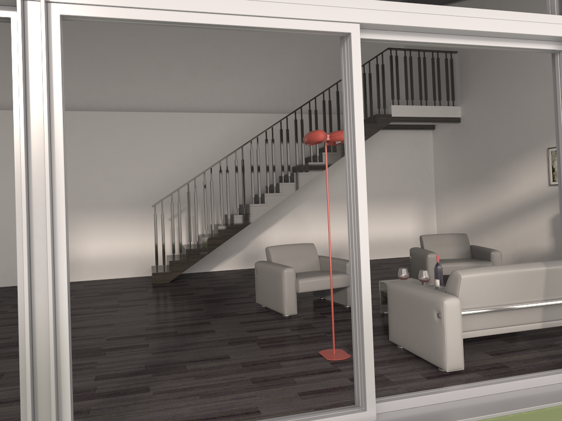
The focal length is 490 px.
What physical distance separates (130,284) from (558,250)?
673 cm

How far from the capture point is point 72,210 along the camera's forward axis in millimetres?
8530

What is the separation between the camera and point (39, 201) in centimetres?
225

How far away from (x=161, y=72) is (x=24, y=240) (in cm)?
837

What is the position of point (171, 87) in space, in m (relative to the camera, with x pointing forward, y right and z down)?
(10.04, -2.26, -2.14)

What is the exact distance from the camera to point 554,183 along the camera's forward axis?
7.40 m

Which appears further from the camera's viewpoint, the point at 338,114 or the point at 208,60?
the point at 208,60

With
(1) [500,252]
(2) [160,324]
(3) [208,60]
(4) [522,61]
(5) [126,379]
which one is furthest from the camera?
(3) [208,60]

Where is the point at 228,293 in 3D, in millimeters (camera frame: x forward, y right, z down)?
(6786, -739, 1423)

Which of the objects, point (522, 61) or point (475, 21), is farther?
point (522, 61)

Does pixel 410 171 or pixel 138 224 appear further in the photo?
pixel 410 171

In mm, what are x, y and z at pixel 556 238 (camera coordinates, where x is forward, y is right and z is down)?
(7395, 4194, 708)

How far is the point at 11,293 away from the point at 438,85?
27.4ft

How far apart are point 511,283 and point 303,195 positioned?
6307mm

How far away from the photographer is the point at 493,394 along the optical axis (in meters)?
2.96

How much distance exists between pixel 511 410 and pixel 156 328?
11.2 ft

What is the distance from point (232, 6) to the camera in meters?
2.52

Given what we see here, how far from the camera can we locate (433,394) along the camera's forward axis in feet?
9.34

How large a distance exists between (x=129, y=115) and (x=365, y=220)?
7.12 meters

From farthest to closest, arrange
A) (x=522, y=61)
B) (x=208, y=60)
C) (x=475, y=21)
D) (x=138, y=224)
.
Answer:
(x=208, y=60), (x=138, y=224), (x=522, y=61), (x=475, y=21)

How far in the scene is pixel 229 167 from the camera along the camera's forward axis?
9.30m

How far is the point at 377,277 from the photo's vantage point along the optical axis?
302 inches

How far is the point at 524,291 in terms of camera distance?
11.8ft
